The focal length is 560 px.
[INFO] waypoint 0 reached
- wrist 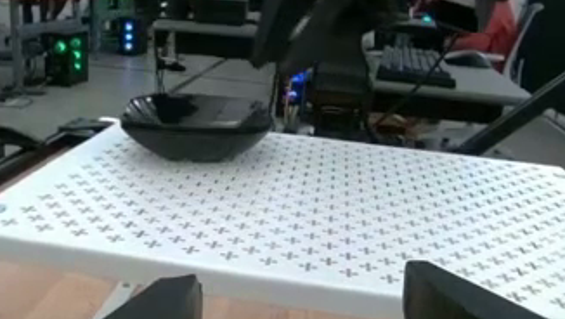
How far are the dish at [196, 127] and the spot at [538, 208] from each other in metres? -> Around 0.196 metres
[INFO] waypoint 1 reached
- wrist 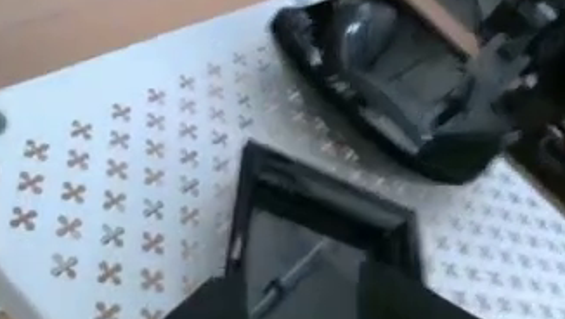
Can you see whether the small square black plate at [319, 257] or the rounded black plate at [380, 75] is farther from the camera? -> The rounded black plate
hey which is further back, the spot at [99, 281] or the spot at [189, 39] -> The spot at [189, 39]
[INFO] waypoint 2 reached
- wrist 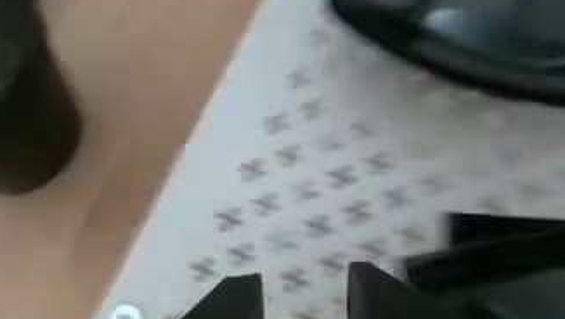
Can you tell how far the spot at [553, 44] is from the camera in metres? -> Around 0.151 metres
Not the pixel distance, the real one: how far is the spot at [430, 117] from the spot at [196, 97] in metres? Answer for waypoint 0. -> Around 0.829 metres
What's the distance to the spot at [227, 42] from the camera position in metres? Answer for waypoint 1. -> Around 0.226 metres
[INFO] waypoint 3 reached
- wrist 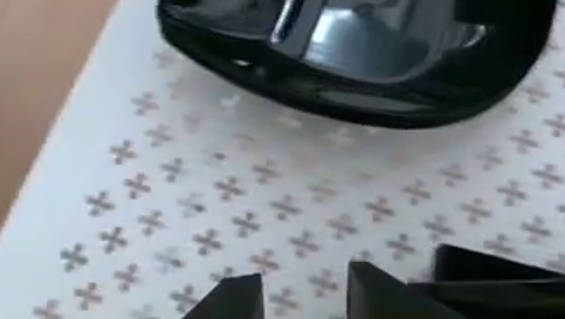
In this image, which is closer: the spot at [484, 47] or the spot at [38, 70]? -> The spot at [484, 47]
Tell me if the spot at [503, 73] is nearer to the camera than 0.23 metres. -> Yes
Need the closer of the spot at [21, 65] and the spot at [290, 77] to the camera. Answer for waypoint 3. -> The spot at [290, 77]
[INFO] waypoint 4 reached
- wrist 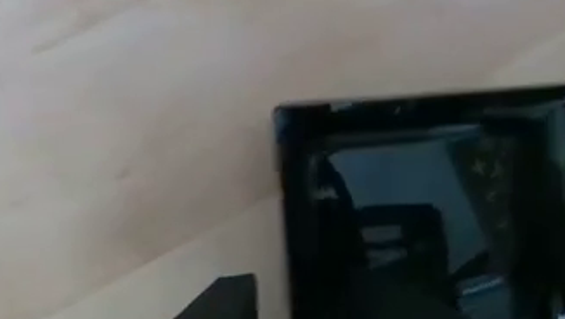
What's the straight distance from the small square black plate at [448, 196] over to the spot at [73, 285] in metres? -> Around 0.078 metres
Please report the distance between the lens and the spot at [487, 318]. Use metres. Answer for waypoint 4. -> Around 0.117 metres
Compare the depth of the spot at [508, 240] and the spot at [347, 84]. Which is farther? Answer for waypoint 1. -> The spot at [508, 240]
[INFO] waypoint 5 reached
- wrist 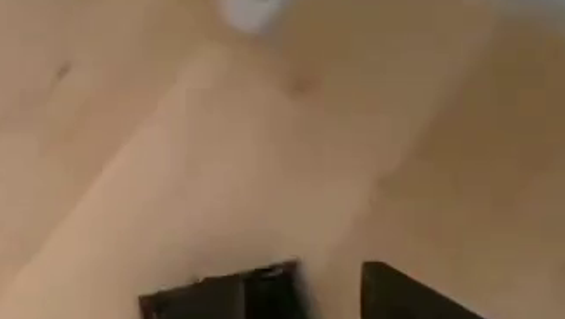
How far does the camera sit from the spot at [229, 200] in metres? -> Around 0.227 metres
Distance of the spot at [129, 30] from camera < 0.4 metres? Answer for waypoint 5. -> Yes
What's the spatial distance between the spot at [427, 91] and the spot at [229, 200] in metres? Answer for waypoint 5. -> Around 0.095 metres
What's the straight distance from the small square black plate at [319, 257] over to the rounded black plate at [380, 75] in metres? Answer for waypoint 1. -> Around 0.093 metres
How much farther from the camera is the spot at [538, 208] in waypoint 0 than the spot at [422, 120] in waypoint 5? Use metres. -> 0.072 metres
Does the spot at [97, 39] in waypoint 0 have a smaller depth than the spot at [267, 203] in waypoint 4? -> No
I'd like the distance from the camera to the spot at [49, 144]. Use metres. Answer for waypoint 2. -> Around 0.289 metres
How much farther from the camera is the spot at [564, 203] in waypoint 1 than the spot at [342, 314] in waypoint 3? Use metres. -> 0.451 metres
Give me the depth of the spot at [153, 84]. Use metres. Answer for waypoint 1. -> Around 0.188 metres
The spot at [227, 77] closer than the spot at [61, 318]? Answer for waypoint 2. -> Yes
